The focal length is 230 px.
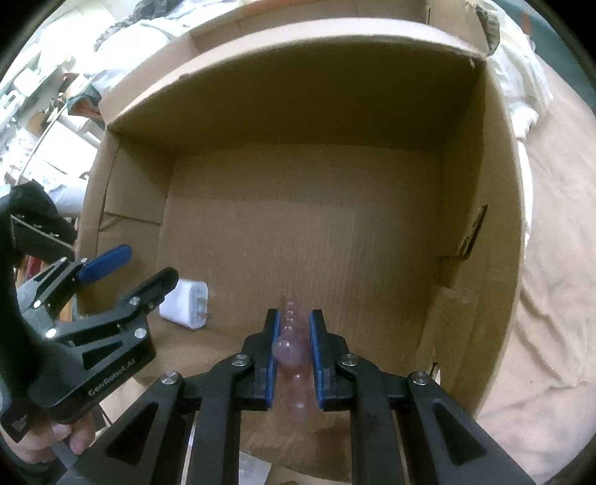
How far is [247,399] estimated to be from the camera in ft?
0.208

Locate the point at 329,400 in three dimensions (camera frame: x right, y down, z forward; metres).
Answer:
(0.011, 0.046, 0.063)

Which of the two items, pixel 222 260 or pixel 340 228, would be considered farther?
pixel 222 260

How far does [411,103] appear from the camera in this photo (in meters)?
0.090

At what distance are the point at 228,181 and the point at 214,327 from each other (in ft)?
0.438

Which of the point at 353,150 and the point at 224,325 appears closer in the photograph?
the point at 353,150

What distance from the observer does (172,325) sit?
0.201m

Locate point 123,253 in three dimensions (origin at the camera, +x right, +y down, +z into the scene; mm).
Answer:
(-150, -5, 157)

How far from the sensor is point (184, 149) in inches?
7.70

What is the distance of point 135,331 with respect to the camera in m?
0.093

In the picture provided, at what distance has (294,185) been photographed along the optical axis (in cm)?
17.5

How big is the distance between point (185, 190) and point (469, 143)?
0.814 feet

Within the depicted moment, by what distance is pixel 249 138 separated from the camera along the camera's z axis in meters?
0.170

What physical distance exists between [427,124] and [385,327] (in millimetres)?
135

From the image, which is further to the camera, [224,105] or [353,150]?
[353,150]

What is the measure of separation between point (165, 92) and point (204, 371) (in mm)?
223

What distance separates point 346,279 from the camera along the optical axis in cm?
15.8
